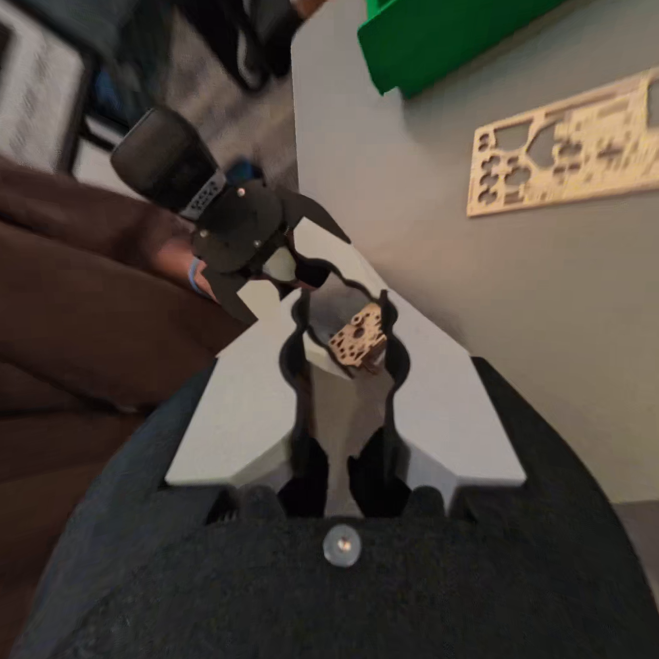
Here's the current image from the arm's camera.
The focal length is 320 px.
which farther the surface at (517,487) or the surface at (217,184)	the surface at (217,184)
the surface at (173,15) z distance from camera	301.5 centimetres
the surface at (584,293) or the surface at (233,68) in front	the surface at (584,293)
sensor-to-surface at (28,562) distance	24.5 centimetres
